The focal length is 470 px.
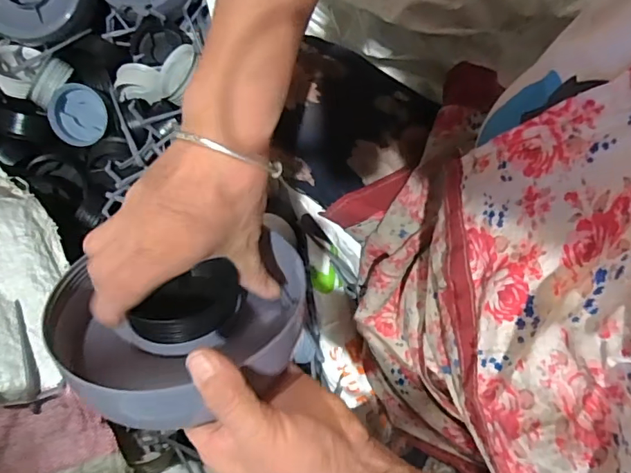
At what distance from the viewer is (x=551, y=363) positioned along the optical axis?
212 mm

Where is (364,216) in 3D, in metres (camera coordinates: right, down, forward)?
(0.045, -0.019, 0.434)

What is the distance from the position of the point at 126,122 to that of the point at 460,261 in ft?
1.614

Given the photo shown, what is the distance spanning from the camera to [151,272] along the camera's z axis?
0.837ft

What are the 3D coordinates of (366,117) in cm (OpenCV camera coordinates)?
(4.1, -9.6, 38.5)

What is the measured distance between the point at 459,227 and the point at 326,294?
27.1cm

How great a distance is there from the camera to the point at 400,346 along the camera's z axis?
46.2 cm

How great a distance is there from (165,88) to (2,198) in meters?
0.229

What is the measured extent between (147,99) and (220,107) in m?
0.422

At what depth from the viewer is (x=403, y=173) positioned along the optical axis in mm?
402

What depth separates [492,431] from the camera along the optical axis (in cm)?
25.5

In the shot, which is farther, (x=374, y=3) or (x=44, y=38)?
(x=44, y=38)

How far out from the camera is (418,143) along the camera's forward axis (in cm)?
39.6

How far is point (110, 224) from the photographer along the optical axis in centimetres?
28.0

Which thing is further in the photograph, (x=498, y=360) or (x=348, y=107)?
(x=348, y=107)

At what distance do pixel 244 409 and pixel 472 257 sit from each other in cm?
15.0

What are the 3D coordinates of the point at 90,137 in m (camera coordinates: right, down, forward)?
(-0.289, -0.127, 0.612)

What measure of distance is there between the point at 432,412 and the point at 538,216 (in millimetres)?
227

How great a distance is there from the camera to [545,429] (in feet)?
0.712

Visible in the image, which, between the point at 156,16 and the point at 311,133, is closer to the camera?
the point at 311,133

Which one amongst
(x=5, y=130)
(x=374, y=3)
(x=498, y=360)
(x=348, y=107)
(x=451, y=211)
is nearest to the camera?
(x=498, y=360)

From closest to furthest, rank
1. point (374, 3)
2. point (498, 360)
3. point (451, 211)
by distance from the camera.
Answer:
point (498, 360), point (451, 211), point (374, 3)

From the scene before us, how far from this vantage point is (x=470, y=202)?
0.272 m
